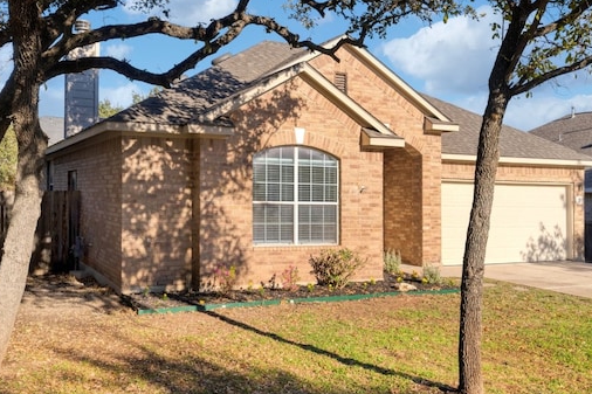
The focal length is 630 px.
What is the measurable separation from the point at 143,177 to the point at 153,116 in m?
1.22

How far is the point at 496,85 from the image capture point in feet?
23.0

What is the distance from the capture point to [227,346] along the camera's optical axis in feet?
28.9

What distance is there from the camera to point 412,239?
1768 centimetres

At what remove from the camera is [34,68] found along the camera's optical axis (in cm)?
733

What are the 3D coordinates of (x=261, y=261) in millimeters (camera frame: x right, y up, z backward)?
(-710, -1329, -13072)

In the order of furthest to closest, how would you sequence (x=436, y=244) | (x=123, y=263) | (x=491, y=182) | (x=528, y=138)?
1. (x=528, y=138)
2. (x=436, y=244)
3. (x=123, y=263)
4. (x=491, y=182)

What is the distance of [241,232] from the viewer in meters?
12.9

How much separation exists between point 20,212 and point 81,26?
15278mm

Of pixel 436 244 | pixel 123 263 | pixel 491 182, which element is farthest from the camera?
pixel 436 244

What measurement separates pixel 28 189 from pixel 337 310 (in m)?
6.15

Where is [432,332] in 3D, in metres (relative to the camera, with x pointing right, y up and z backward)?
(2.15, -2.14, -9.90)

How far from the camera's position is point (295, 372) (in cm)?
764

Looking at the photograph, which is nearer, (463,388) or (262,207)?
(463,388)

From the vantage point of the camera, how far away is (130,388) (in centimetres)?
679

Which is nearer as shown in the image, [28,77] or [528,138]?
[28,77]

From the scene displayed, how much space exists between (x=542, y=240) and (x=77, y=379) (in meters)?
16.8

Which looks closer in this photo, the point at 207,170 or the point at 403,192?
the point at 207,170

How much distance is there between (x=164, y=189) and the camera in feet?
41.7

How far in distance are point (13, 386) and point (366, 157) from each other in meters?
9.15

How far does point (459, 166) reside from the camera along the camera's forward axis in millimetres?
18547

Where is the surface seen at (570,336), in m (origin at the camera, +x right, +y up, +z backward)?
(4.31, -2.19, -9.79)

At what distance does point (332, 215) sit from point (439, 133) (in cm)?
529
